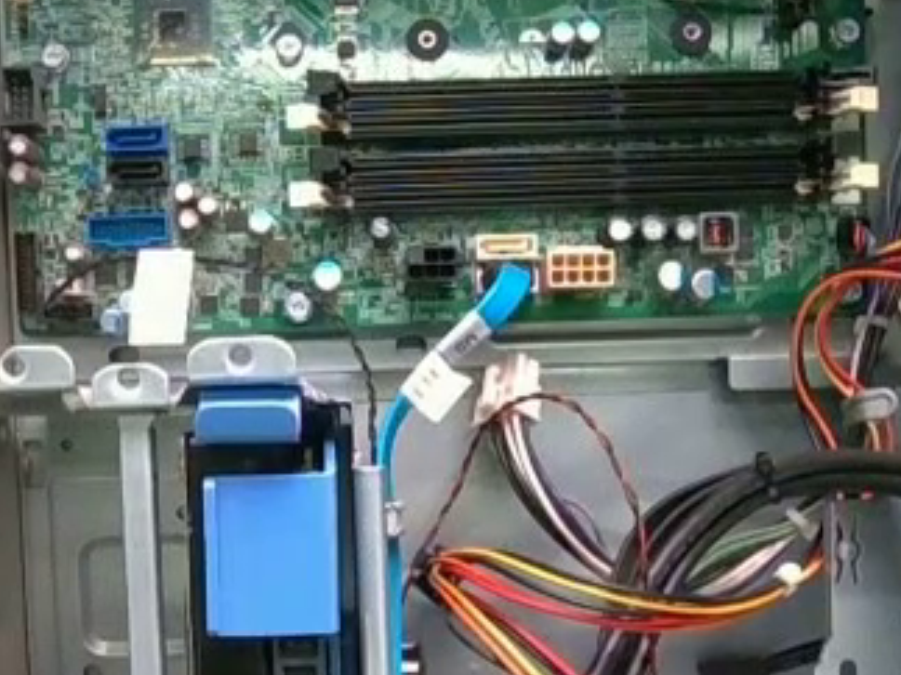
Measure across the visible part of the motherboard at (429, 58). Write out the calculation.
Real size ≈ 24.2 cm
Edges: (4, 58), (863, 58)
Size in the image = 863 − 4 = 859 px
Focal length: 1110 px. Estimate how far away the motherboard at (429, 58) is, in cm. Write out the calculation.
Depth = focal length × real size ÷ size in the image = 1110 × 24.2 ÷ 859 = 31.3 cm
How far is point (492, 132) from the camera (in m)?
0.305
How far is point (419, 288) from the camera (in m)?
0.310
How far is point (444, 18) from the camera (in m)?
0.309
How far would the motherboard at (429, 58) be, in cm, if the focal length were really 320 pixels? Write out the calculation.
Depth = focal length × real size ÷ size in the image = 320 × 24.2 ÷ 859 = 9.0 cm
